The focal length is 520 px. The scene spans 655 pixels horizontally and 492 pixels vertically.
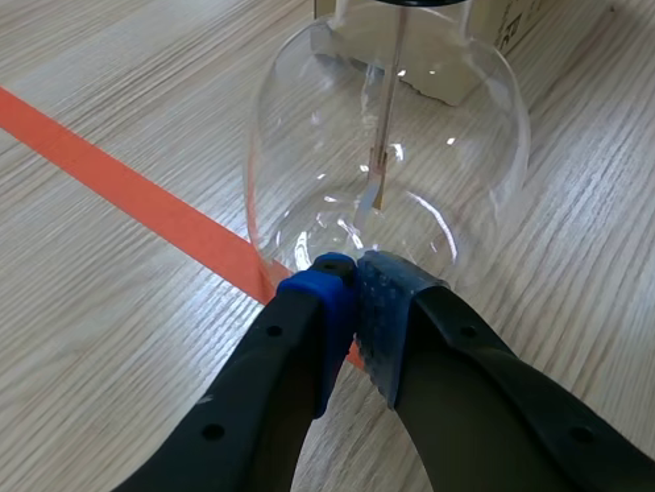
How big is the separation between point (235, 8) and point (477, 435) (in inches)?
12.53

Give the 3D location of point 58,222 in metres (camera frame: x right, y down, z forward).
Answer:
(-0.117, -0.010, 0.222)

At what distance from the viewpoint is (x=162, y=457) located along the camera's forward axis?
62 mm

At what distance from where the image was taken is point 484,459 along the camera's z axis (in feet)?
0.259

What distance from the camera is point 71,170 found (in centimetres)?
24.1

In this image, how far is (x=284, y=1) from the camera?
335 mm

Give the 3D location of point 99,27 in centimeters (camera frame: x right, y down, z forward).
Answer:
(-14.0, -13.5, 31.5)

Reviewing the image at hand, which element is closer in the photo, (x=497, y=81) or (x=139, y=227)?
(x=497, y=81)

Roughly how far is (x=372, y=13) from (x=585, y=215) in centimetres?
15.6

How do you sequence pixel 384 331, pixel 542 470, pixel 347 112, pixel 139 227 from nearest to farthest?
1. pixel 542 470
2. pixel 384 331
3. pixel 347 112
4. pixel 139 227

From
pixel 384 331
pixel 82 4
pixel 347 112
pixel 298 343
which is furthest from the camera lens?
pixel 82 4

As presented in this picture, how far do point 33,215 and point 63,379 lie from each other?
3.30 inches

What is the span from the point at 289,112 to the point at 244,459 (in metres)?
0.111

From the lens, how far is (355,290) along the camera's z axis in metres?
0.122

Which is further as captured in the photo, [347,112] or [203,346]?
[203,346]

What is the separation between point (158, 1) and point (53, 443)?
28.0cm

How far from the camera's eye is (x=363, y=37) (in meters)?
0.130

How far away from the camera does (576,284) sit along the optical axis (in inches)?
8.25

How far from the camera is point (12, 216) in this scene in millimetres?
223

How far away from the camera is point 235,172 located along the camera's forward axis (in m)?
0.243

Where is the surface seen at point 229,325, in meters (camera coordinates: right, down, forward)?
(-0.037, 0.030, 0.194)

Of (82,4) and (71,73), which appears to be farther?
(82,4)

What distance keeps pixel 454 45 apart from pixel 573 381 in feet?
0.411
